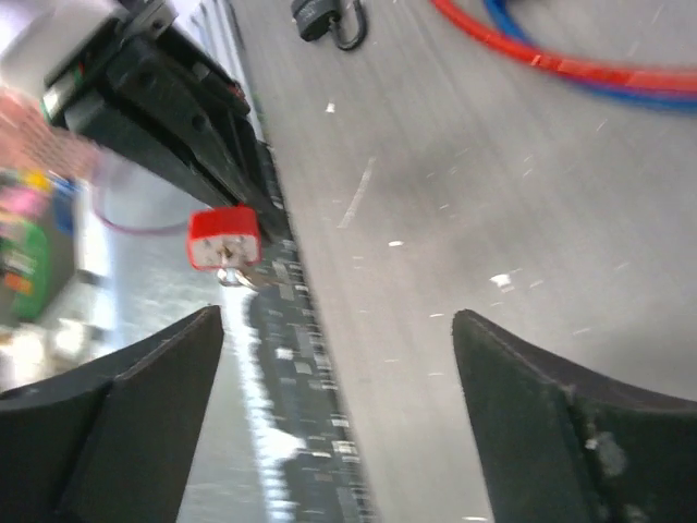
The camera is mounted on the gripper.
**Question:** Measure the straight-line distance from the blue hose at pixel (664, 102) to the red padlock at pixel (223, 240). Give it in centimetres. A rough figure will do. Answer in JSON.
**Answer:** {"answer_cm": 29}

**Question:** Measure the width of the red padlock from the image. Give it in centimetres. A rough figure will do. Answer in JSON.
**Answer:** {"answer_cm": 3}

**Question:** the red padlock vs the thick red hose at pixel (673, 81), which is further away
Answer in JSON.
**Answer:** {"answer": "thick red hose"}

